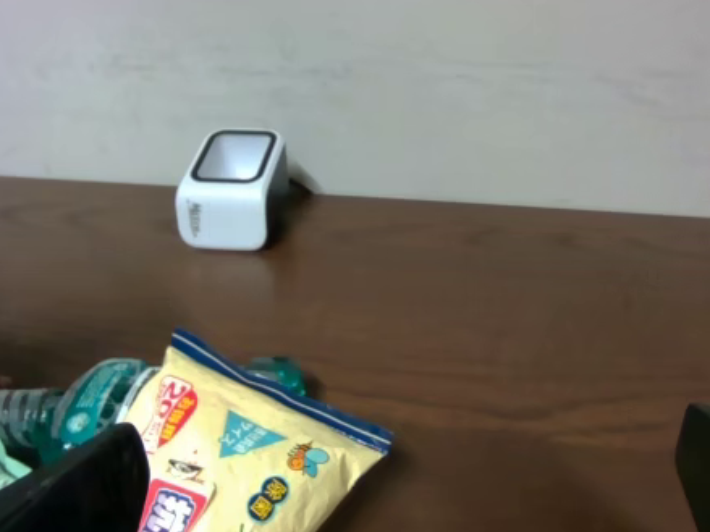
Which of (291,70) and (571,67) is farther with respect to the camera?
(291,70)

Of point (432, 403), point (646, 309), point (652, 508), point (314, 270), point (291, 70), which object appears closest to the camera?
point (652, 508)

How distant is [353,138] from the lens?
0.592 meters

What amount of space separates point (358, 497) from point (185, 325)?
20.7 cm

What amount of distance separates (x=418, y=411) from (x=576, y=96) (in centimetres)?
37.3

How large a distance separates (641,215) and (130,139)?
60.4 cm

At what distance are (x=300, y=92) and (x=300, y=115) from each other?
25 mm

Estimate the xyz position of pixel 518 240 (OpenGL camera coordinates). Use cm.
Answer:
(16.6, 2.6, -51.8)

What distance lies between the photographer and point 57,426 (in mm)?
285

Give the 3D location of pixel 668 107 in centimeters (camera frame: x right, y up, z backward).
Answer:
(31.5, 15.9, -50.0)

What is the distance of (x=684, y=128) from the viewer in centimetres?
50.5

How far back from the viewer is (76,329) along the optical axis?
42.0 cm

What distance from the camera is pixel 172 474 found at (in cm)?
22.6

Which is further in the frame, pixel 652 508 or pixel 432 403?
pixel 432 403

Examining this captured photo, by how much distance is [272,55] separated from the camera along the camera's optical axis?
1.863 feet

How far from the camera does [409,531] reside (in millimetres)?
258

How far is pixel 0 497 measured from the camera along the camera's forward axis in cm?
7.2

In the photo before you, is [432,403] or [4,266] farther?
[4,266]

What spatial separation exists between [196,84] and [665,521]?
589 mm

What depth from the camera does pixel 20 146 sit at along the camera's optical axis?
0.697 meters

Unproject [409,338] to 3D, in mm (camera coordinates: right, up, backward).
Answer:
(42, -54, -391)

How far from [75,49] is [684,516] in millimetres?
710

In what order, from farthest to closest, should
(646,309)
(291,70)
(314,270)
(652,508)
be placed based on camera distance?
(291,70) > (314,270) > (646,309) > (652,508)
